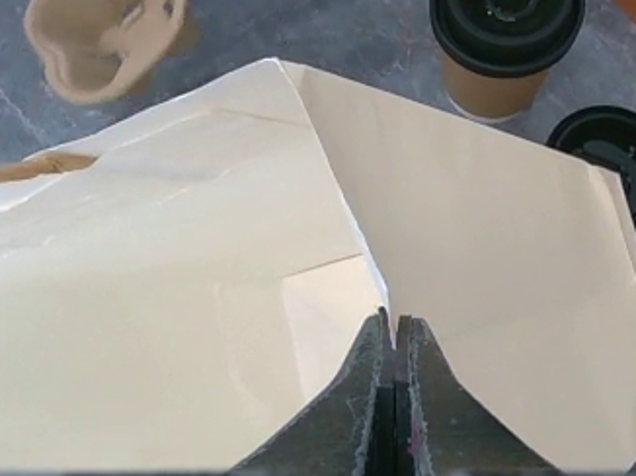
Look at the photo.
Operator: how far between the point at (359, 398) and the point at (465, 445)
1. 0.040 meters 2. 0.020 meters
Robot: 2.
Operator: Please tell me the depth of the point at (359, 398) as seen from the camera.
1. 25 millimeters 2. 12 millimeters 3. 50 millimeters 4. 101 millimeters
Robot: 4.
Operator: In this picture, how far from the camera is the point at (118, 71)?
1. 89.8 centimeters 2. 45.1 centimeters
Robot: 2.
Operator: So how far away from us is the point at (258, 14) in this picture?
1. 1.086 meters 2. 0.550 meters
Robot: 2.
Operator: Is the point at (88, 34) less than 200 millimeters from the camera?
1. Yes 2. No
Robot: 2.
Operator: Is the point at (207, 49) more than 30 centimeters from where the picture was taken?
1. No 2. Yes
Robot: 2.
